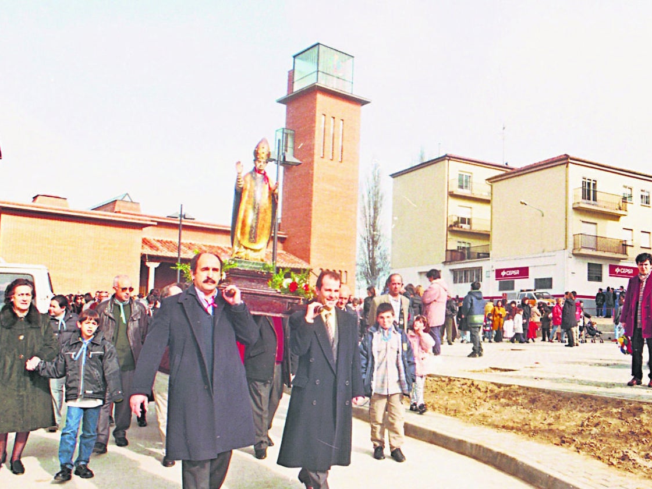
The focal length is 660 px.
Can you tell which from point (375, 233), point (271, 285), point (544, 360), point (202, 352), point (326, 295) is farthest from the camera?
point (375, 233)

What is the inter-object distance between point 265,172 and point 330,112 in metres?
31.9

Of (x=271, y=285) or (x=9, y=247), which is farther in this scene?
(x=9, y=247)

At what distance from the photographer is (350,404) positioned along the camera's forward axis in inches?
211

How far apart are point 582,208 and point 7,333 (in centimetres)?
3859

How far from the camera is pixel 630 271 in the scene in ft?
138

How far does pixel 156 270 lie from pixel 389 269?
22.0 m

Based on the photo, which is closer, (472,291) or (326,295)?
(326,295)

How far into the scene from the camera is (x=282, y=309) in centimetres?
831

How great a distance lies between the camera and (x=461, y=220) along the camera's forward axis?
161 feet

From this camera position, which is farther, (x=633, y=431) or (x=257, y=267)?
(x=257, y=267)

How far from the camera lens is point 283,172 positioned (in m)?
43.6

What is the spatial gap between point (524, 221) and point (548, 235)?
207 cm

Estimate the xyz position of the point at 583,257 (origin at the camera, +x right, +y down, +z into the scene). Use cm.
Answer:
(1550, 75, 3947)

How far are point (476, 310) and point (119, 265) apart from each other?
72.8 ft

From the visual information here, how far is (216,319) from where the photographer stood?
173 inches

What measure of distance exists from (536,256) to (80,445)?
38.3m

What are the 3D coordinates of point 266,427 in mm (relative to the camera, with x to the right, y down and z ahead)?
(-633, 1956, 7035)

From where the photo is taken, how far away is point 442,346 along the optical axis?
811 inches

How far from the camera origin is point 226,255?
3941 centimetres

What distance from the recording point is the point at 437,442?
774 centimetres

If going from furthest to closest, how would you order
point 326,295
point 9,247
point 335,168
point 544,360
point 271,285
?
1. point 335,168
2. point 9,247
3. point 544,360
4. point 271,285
5. point 326,295

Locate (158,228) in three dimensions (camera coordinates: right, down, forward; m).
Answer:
(-9.78, -0.93, 38.25)
